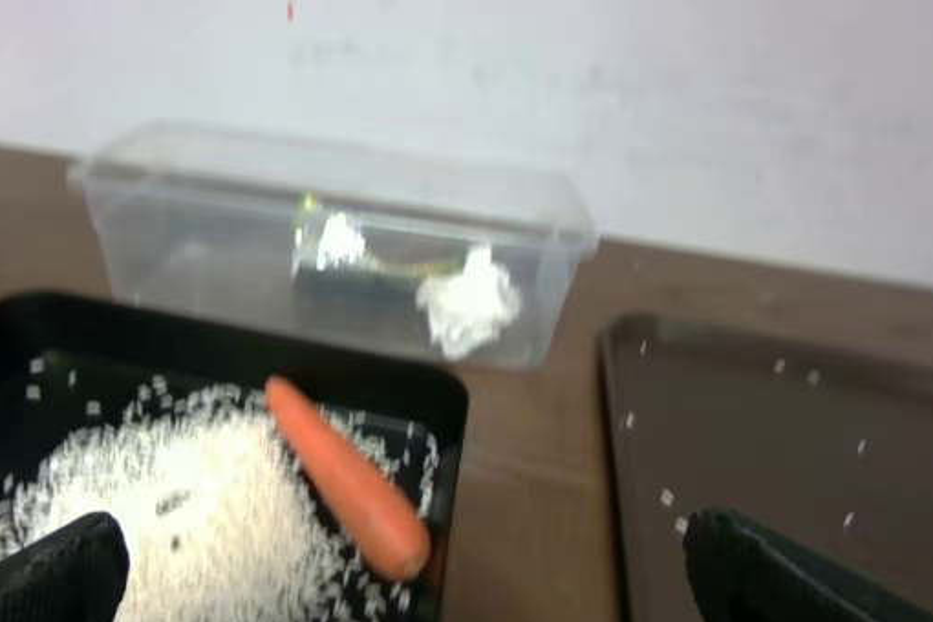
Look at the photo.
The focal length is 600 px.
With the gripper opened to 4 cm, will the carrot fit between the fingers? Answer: yep
